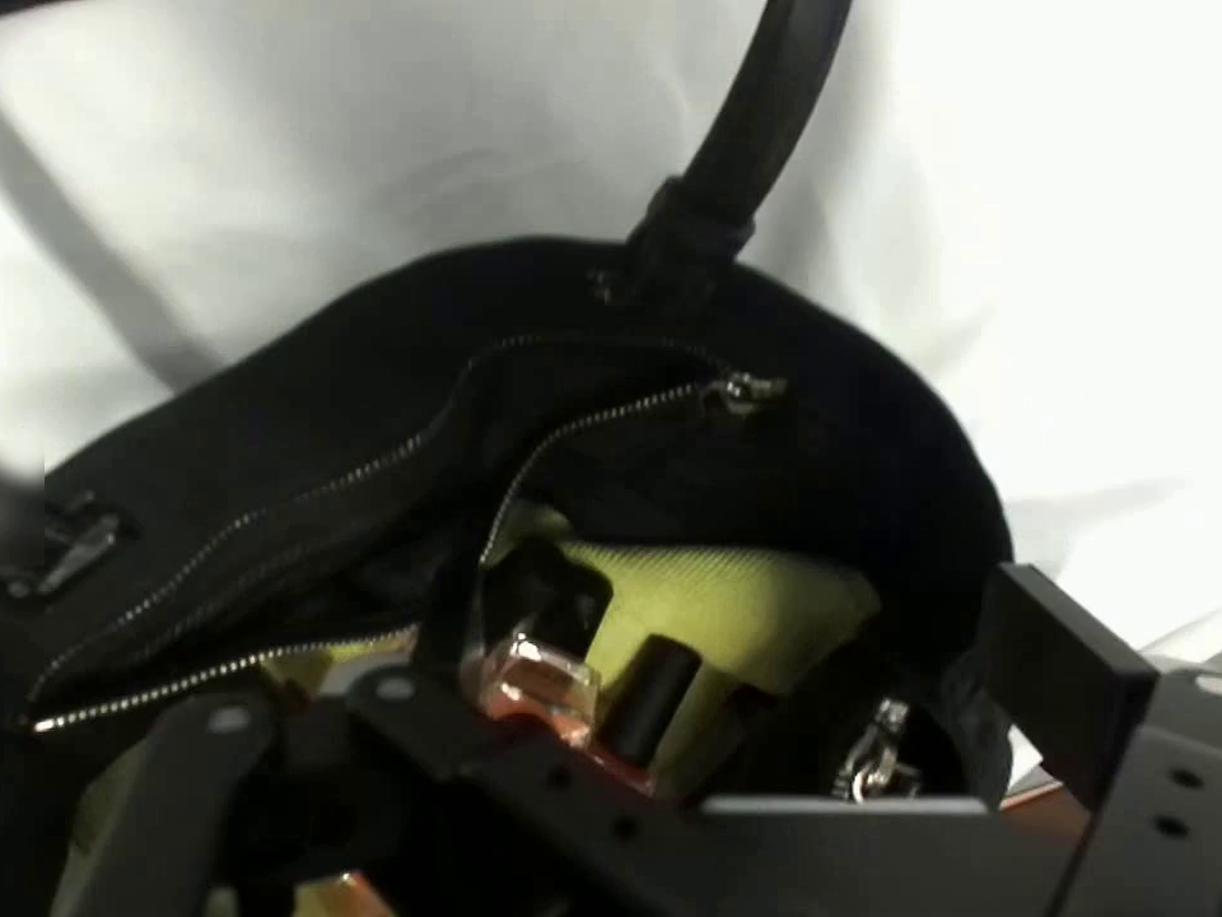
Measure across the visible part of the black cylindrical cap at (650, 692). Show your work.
True span ≈ 3.9 cm
Edges: (618, 756), (677, 642)
Span in the image = √((677 − 618)² + (756 − 642)²) = 128 px
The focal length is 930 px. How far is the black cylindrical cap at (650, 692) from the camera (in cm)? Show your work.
Distance = focal length × true span / span in the image = 930 × 3.9 / 128 = 28.3 cm
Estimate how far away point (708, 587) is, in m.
0.27
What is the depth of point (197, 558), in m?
0.20
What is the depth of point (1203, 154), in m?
0.27
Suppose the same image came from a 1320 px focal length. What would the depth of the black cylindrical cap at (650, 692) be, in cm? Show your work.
Distance = focal length × true span / span in the image = 1320 × 3.9 / 128 = 40.2 cm
